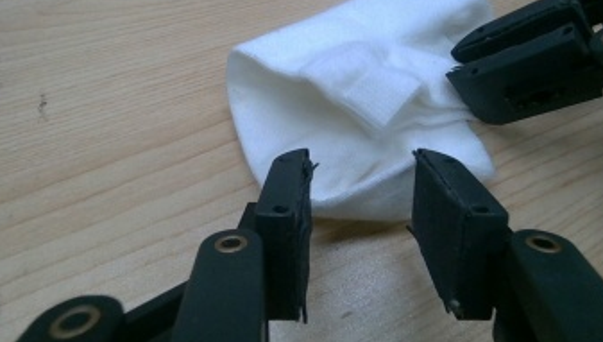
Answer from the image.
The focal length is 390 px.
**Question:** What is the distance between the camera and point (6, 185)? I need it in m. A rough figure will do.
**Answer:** 0.15 m

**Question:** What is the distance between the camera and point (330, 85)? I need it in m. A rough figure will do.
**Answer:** 0.11 m

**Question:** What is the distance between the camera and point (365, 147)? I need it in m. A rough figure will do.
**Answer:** 0.12 m

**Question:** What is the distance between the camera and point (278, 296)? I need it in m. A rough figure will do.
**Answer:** 0.07 m

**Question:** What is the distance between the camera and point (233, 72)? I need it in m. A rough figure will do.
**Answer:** 0.14 m

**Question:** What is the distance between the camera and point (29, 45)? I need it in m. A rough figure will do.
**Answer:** 0.18 m

